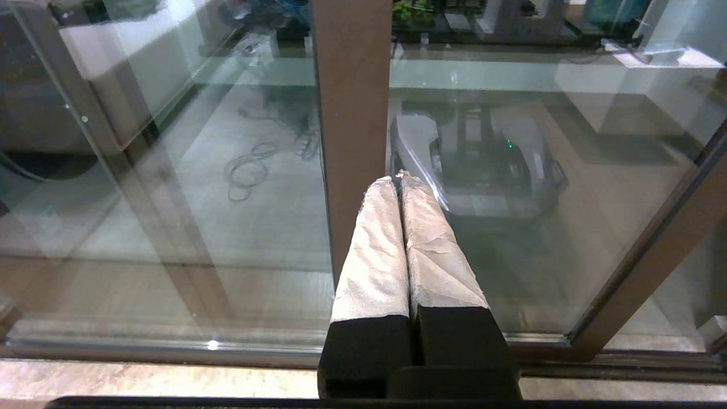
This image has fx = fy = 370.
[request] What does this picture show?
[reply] A gripper with two pale-tipped fingers points toward brown-framed glass doors, with a room visible through the glass.
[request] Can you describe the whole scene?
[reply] A black gripper with pale, wrapped fingertips reaches up from the bottom of the view in front of glass panels with brown frames. Through the glass there is a light-coloured floor with a loose cable on the left and a grey and dark machine-like object with a small green light on the right. Reflections overlap the view through the glass.
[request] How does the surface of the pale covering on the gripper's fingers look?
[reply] It looks wrinkled and creased, like tape wrapped around the fingers.
[request] Tell me how far into the scene the brown stile at (352, 113) sits, measured from the camera. Round it.
[reply] 0.46 metres
